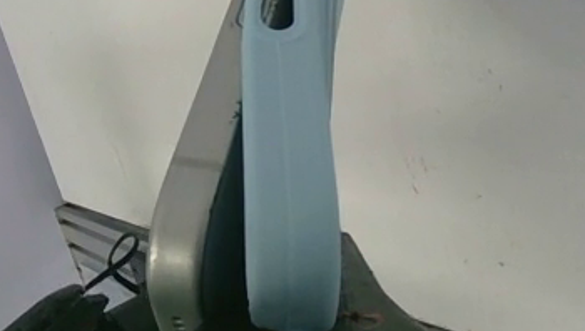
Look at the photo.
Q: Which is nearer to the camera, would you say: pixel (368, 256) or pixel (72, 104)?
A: Pixel (368, 256)
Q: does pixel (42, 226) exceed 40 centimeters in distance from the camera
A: Yes
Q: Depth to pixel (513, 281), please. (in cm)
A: About 28 centimeters
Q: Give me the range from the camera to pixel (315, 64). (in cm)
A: About 10 centimeters
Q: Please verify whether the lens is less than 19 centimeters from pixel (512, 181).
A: No
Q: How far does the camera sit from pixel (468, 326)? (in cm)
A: About 31 centimeters
